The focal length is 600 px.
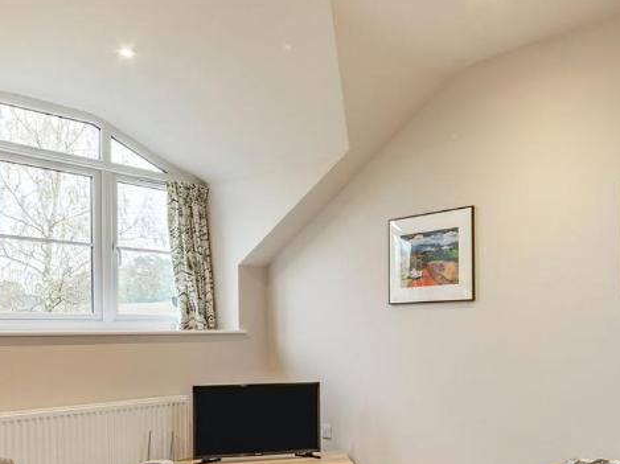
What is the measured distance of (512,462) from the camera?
9.71 feet

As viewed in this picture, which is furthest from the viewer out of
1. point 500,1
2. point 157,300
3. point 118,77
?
point 157,300

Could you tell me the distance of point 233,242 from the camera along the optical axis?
4.35m

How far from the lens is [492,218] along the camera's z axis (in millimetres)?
3250

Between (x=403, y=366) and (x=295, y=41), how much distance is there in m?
1.87

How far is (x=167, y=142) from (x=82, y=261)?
3.17 feet

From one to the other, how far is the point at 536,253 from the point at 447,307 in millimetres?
584

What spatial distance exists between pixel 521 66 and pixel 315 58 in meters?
1.06

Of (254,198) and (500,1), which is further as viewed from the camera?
(254,198)

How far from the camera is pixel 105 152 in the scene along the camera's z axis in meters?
4.16

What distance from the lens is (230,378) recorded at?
4.15m

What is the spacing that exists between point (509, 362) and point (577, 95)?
1346mm

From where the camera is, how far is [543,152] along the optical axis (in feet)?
10.2

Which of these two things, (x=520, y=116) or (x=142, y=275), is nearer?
(x=520, y=116)

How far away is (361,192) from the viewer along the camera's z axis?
12.8 feet

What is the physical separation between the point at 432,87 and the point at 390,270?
1064mm

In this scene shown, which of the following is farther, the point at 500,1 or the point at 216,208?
the point at 216,208

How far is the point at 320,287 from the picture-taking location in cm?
407

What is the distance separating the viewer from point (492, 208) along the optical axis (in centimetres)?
326

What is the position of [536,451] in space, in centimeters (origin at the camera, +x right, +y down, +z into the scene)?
(114, 111, 287)

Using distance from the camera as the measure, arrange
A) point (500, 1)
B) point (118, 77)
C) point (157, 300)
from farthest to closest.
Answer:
1. point (157, 300)
2. point (118, 77)
3. point (500, 1)

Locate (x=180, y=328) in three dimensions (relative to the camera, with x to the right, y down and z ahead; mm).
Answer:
(-912, 703, 4245)

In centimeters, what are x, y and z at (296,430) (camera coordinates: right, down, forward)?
(-8, 123, 359)
